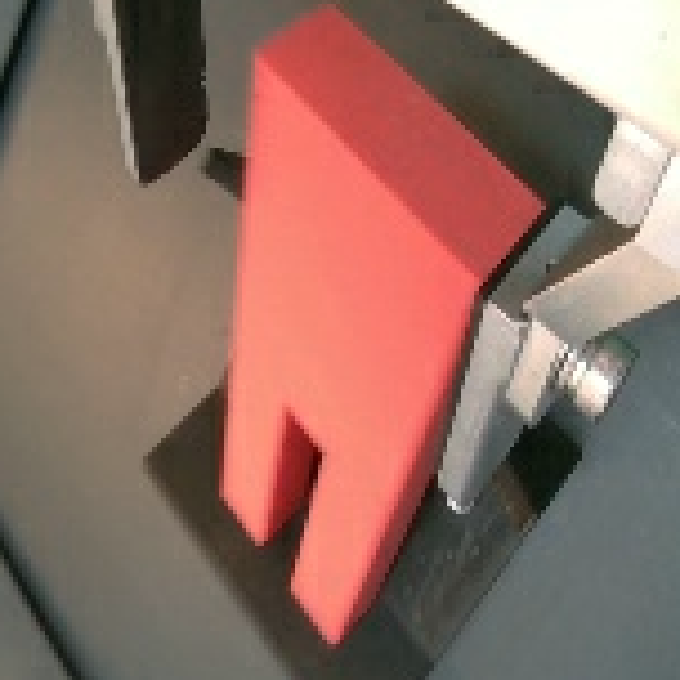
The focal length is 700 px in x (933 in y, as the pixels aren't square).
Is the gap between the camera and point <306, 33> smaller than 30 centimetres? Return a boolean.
True
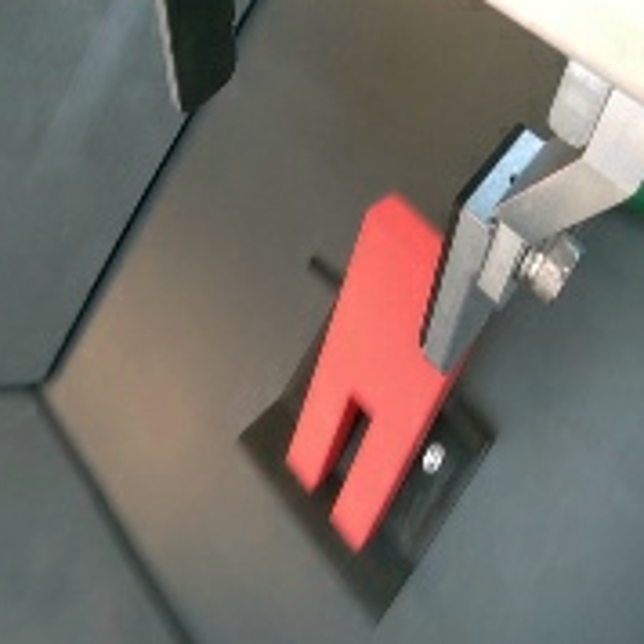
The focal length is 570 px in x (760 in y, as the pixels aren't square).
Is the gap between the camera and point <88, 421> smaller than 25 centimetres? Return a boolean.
False
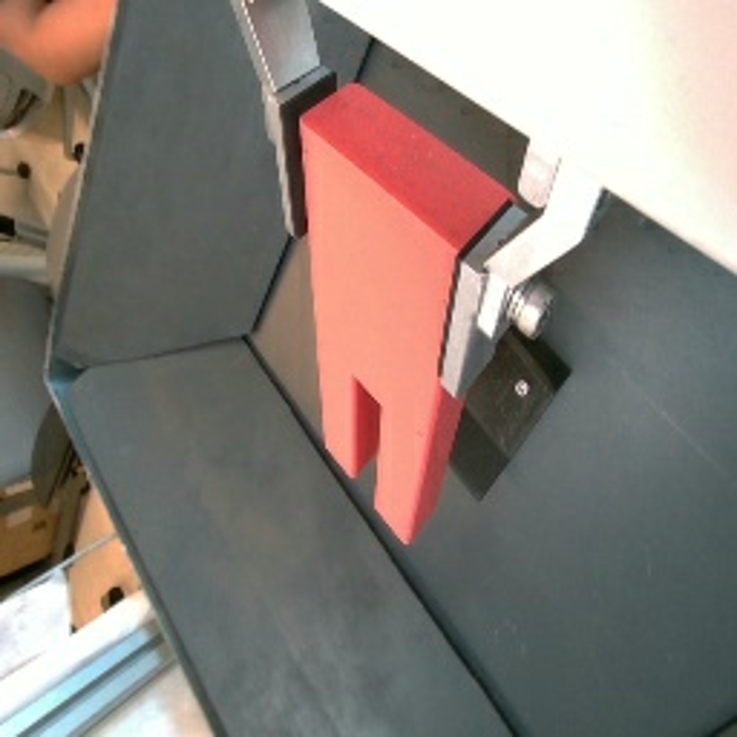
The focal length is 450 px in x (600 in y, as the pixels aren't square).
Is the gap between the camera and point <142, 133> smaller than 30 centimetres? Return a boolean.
False
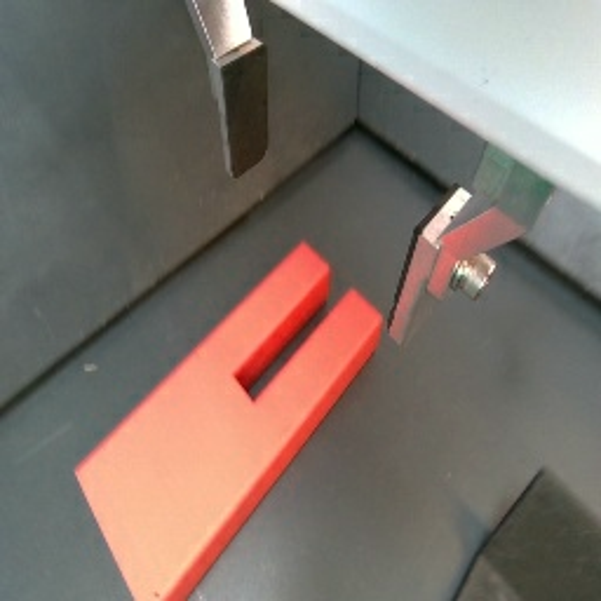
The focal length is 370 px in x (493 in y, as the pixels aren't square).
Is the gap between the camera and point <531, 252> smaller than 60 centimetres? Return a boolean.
True
